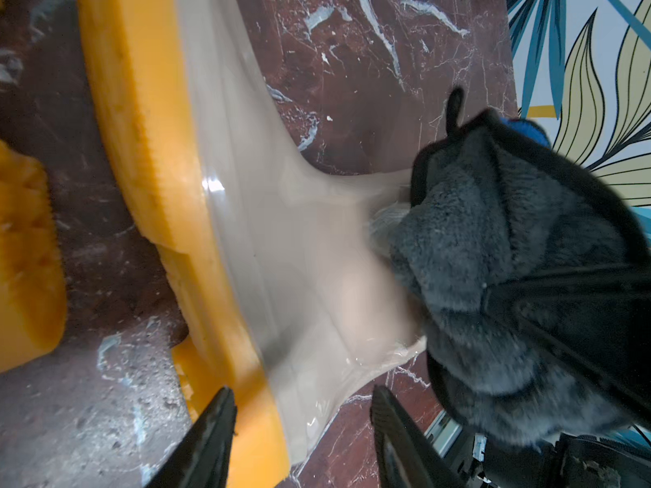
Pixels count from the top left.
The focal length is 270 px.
I want to know how far point (354, 20) is from the camera. Reply in plain English.
Roughly 220 mm from the viewpoint.

Please report the distance between the lens and point (618, 181). Reply in plain English.
431 mm.

What's the camera's distance to point (509, 417)? Reply in plain English.
Close to 139 mm.

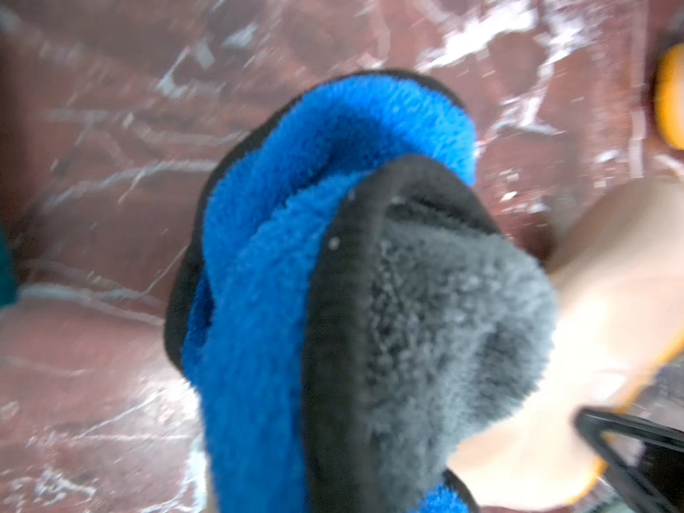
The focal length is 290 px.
I want to know how far point (54, 112) is from the camera. Reply in plain English.
Roughly 108 mm from the viewpoint.

Please report the distance between the lens and point (63, 251). Reply in plain English.
113 mm.

What's the camera's distance to point (2, 465)? Reply in plain English.
Close to 109 mm.

